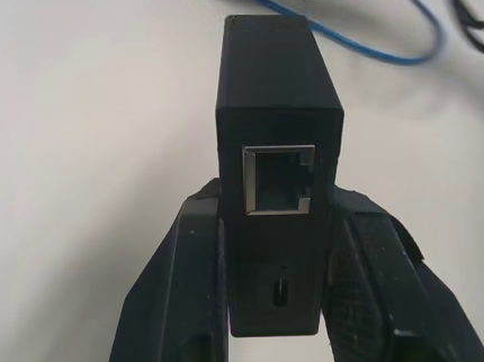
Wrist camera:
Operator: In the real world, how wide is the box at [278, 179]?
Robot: 1.9 centimeters.
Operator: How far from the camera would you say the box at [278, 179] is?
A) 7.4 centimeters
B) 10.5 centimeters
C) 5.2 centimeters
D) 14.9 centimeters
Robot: A
